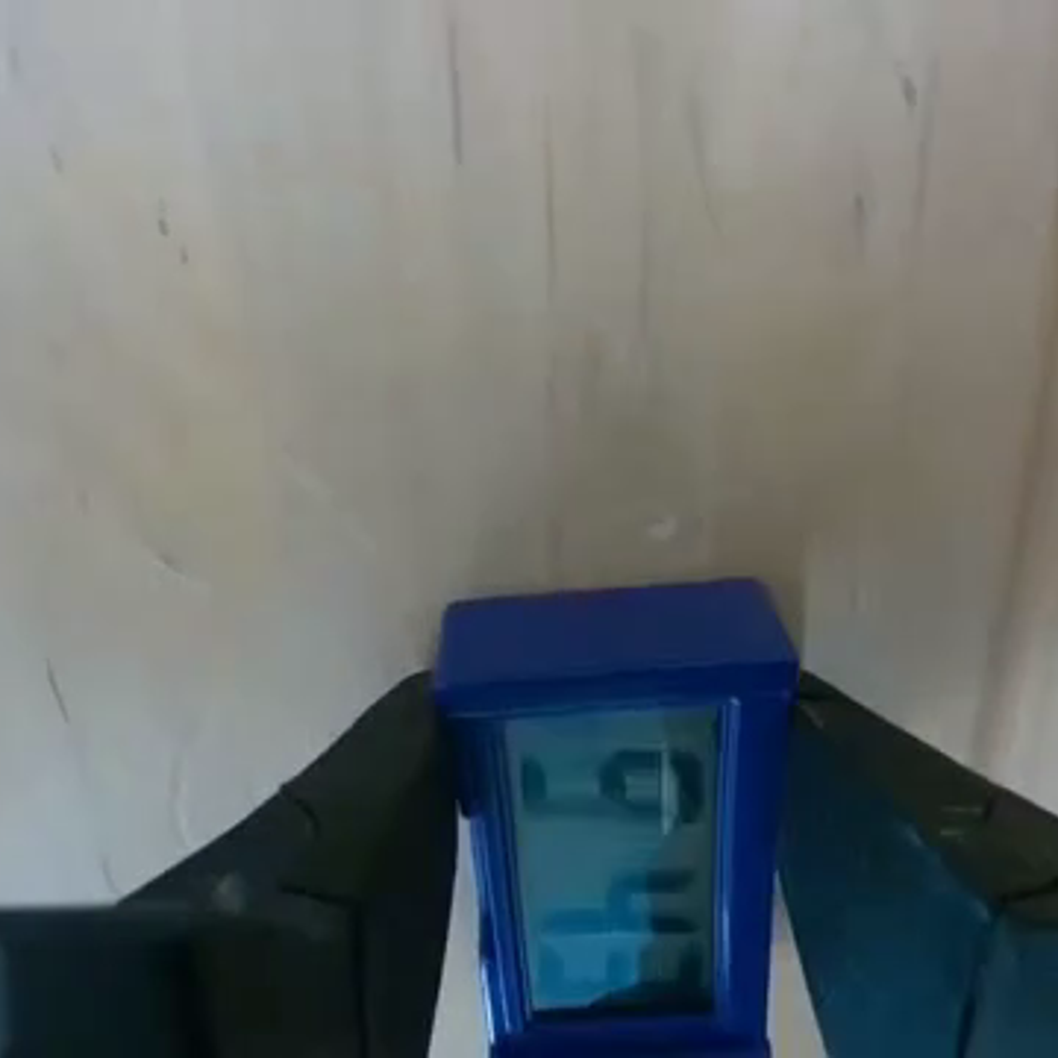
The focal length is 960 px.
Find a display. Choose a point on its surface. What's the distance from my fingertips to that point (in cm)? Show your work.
Where the fingertips would meet: pixel (614, 704), depth ≈ 11.0 cm
Display: pixel (612, 839), depth ≈ 9.7 cm
Forward = object depth - fingertip depth = 9.7 - 11.0 = -1.3 cm
Right of the fingertips ≈ -0.1 cm
Down from the fingertips ≈ 1.2 cm
Total distance = √(forward² + right² + down²) = √((-1.3)² + (-0.1)² + 1.2²) = 1.8 cm
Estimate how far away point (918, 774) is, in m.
0.077
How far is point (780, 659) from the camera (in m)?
0.088
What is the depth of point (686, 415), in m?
0.091
